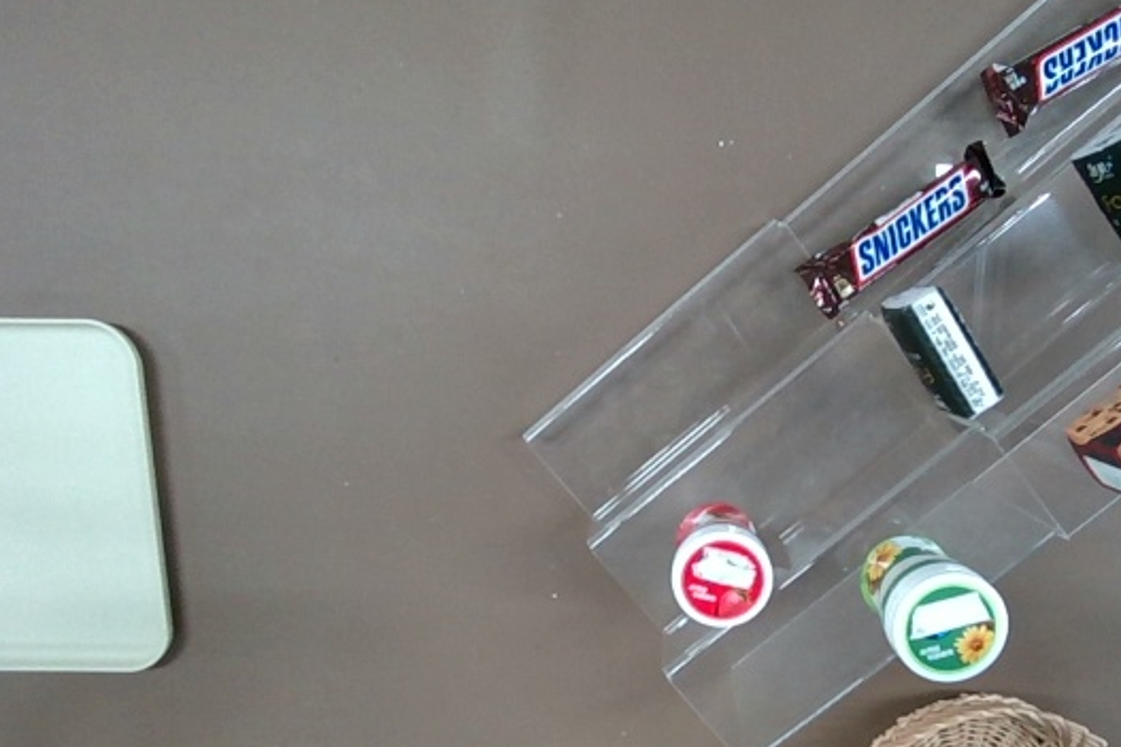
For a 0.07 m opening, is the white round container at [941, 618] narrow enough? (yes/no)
Yes.
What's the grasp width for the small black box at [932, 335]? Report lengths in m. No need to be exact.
0.03 m.
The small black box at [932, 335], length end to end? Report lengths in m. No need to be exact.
0.07 m.
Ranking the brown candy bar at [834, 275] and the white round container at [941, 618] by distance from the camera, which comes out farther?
The brown candy bar.
